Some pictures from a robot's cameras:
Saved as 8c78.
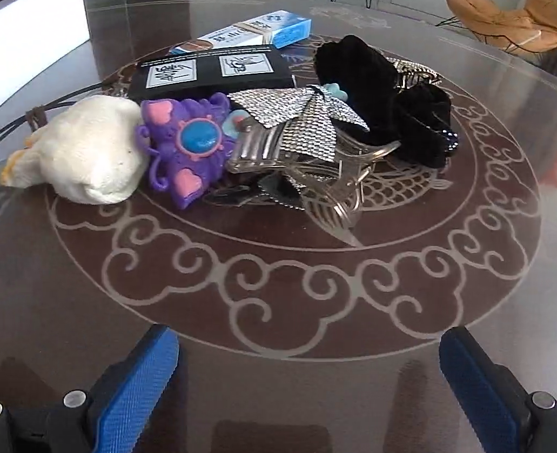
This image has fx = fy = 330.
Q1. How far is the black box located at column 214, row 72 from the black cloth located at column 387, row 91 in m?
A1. ~0.104 metres

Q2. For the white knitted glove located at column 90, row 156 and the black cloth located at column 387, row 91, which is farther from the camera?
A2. The black cloth

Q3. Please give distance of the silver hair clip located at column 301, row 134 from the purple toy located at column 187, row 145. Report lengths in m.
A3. ~0.058 metres

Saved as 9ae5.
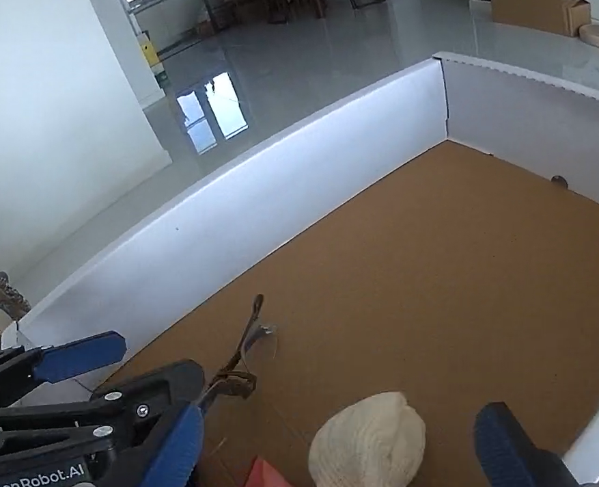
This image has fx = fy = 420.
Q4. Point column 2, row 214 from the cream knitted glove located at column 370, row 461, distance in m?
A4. ~1.969 metres

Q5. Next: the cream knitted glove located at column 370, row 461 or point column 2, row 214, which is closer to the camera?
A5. The cream knitted glove located at column 370, row 461

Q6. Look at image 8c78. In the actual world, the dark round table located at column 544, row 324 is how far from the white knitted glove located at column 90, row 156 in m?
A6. ~0.235 metres

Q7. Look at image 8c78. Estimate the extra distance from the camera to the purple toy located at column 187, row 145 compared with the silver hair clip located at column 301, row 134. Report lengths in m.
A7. ~0.028 metres

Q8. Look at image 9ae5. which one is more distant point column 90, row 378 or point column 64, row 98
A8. Point column 64, row 98

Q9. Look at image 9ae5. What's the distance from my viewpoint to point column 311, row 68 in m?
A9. ~2.509 metres

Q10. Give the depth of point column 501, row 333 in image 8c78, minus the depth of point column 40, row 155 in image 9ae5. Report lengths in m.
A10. -1.443 metres

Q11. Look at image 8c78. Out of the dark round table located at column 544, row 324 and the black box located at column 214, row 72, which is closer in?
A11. The dark round table

